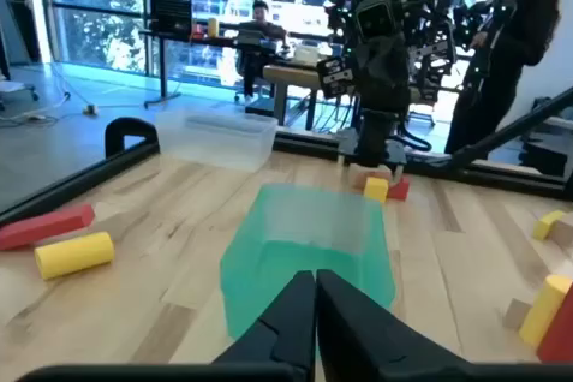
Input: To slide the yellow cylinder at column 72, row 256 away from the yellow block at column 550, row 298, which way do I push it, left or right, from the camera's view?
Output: left
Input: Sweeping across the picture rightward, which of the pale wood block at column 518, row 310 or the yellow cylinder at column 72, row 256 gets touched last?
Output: the pale wood block
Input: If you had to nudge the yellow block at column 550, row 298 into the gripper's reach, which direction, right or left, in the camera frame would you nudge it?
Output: left
